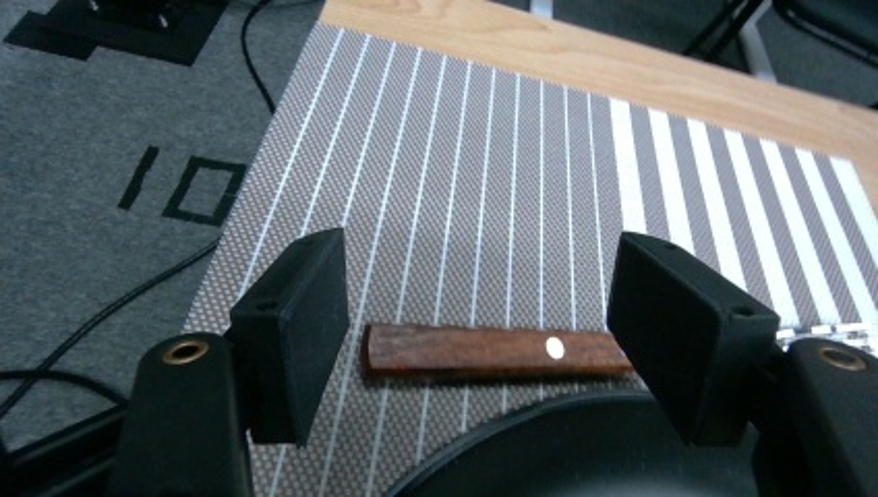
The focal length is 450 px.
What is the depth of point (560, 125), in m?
0.217
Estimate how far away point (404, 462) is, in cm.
13.1
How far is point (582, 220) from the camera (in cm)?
19.1
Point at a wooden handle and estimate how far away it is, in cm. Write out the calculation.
Position in the image: (406, 351)
Edges: (497, 378), (498, 330)
Span in the image = √((498 − 497)² + (378 − 330)²) = 48 px
Real span ≈ 1.5 cm
Depth = focal length × real span ÷ span in the image = 450 × 1.5 ÷ 48 = 14.1 cm
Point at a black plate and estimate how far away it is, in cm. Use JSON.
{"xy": [589, 444], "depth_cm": 12.1}
